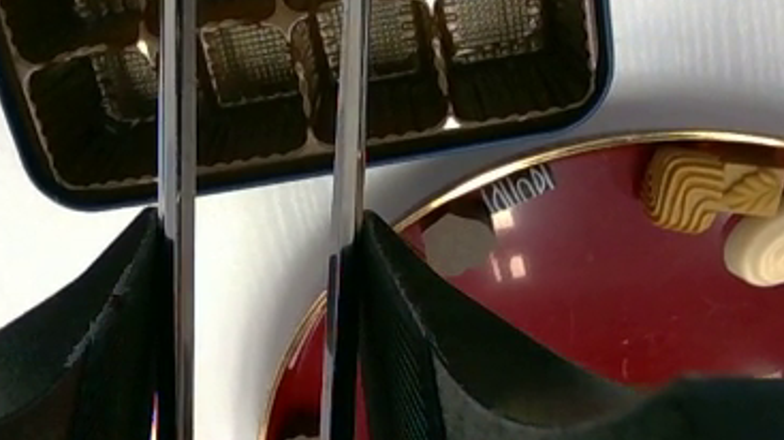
### how far ahead along the gripper direction is the round glossy red plate at 639,302
[cm] Number only.
7.0

### How much left-right adjustment before the fingers are lined up with the round glossy red plate at 639,302 in cm? Number only. Count right as positive.
14.2

